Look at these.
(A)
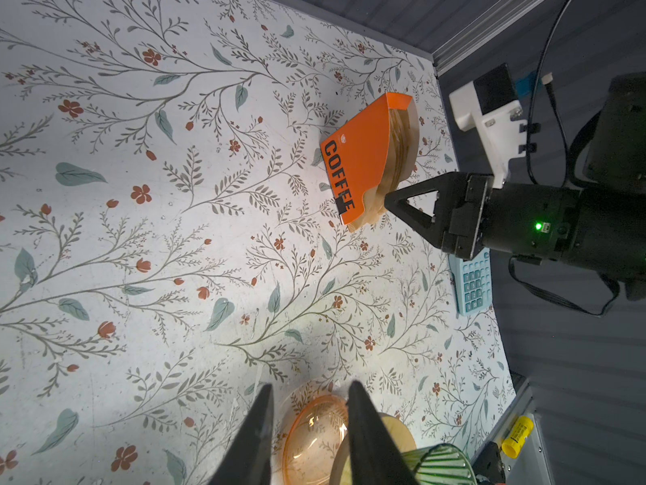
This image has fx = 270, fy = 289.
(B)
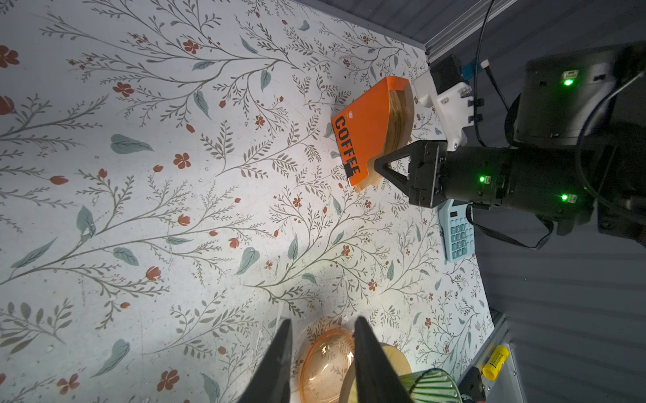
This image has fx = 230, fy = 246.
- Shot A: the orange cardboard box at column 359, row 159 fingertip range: 28.3 centimetres
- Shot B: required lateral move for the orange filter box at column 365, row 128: right
